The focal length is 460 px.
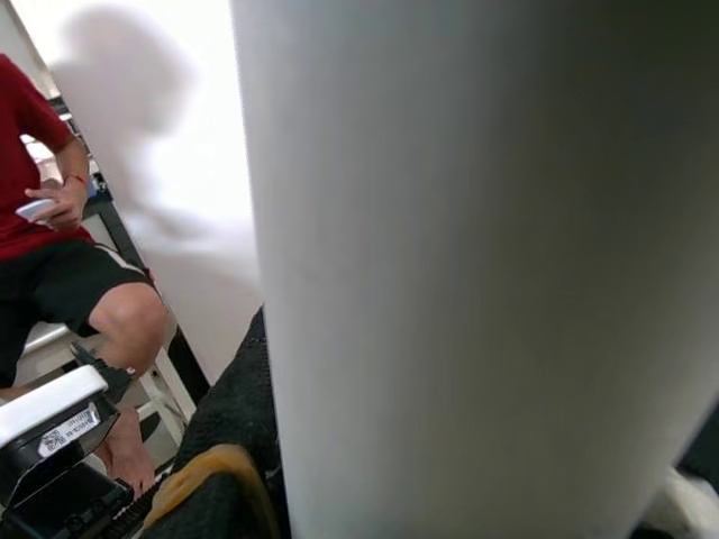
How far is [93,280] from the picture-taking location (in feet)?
3.070

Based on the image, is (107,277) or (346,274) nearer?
(346,274)

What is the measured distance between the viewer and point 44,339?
915 millimetres

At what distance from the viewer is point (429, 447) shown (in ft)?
0.154

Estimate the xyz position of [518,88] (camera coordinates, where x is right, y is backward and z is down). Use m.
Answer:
(0.011, -0.033, -0.013)

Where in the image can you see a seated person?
[44,225]

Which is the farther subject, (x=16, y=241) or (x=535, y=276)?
(x=16, y=241)

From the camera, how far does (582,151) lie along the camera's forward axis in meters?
0.033

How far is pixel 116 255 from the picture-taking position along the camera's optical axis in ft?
3.277

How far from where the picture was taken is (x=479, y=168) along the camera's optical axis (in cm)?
3.5

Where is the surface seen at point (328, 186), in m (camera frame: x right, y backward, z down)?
(-0.003, -0.038, -0.007)

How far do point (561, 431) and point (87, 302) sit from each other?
1046mm

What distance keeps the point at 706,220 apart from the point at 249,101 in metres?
0.038

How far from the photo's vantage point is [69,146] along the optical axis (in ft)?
3.247

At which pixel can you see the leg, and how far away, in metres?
(484, 271), 0.038 metres

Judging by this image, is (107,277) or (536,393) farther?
(107,277)

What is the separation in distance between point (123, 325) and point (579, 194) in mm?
1027

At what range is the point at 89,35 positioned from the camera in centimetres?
84.8
